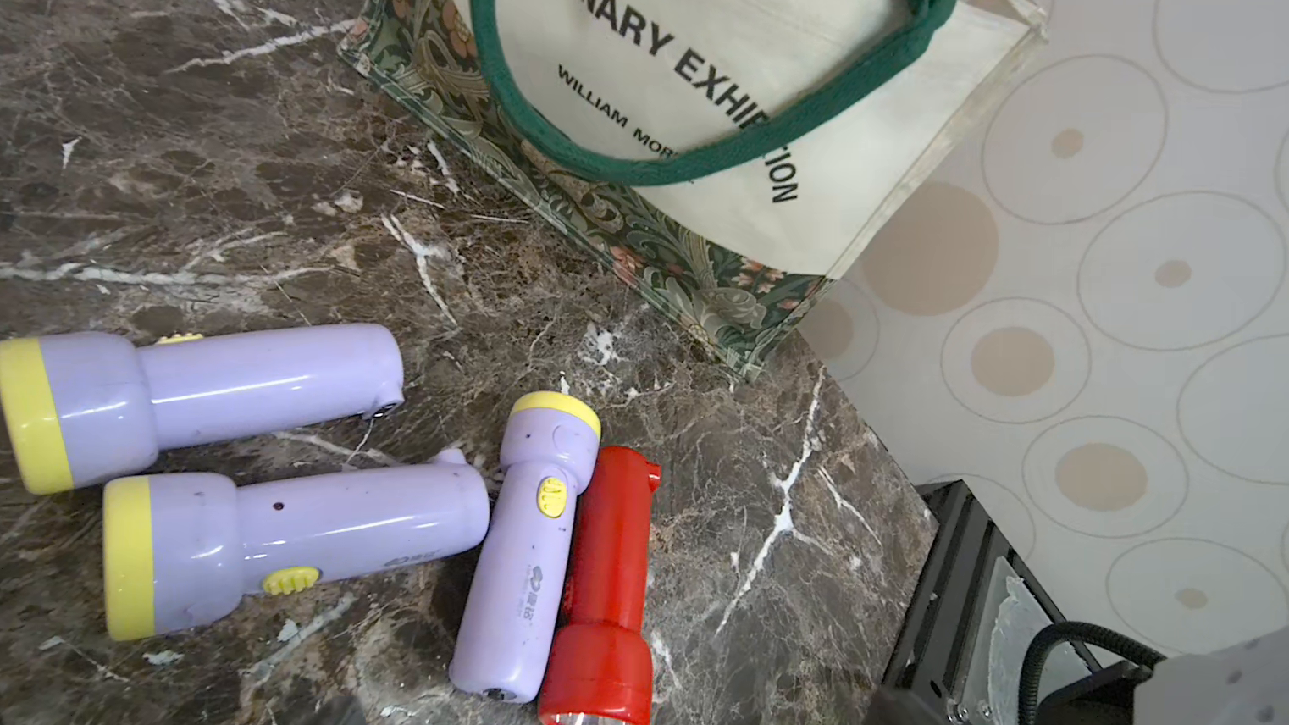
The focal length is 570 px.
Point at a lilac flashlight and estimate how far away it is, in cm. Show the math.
Pixel: (552, 431)
Edges: (487, 536), (567, 556)
Apparent span = sqrt((567 - 487)^2 + (556 - 536)^2) = 82 px
Actual span: about 3.4 cm
Distance = focal length * actual span / apparent span = 570 * 3.4 / 82 = 23.6 cm
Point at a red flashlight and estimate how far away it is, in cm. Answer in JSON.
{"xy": [598, 682], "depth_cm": 21.8}
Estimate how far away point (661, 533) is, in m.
0.318
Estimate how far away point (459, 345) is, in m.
0.302
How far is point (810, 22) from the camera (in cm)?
23.1
